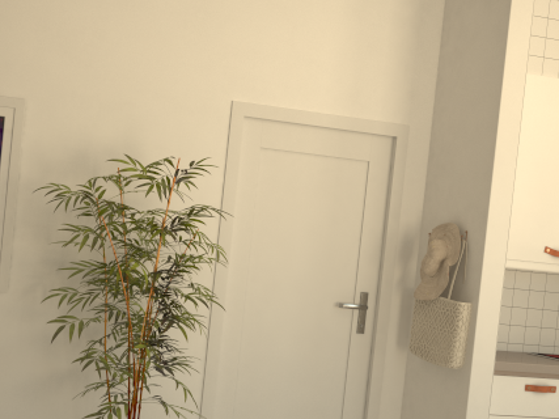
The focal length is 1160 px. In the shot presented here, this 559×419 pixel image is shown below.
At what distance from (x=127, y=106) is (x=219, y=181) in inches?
22.4

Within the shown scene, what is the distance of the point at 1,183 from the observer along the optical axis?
5.17 m

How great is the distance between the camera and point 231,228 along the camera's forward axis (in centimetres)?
559

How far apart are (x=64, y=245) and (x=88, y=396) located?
0.74 meters

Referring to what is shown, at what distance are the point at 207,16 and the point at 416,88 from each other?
1.16 metres

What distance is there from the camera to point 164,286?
514 cm

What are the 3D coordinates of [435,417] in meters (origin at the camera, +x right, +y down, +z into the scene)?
(0.75, 1.01, 5.65)

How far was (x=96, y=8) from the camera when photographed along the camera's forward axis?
17.5ft

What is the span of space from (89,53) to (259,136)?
0.93 m

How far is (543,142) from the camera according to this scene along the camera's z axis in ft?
19.2

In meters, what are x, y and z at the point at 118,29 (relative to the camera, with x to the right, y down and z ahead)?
(-0.75, -0.83, 5.37)

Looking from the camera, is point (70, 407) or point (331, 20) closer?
point (70, 407)

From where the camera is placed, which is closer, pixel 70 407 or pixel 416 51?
pixel 70 407

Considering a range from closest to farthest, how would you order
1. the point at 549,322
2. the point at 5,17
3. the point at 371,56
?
1. the point at 5,17
2. the point at 371,56
3. the point at 549,322

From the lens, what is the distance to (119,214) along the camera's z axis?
512 centimetres

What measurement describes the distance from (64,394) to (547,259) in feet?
8.11

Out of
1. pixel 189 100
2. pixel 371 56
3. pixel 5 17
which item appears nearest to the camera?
pixel 5 17

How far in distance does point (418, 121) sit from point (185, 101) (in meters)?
1.24

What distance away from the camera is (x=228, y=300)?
5.63 metres

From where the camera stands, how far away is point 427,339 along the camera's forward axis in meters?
5.66

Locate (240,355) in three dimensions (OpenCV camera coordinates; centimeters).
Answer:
(-19, 72, 567)

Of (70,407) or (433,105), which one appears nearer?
(70,407)

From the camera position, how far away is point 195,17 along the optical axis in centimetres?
551
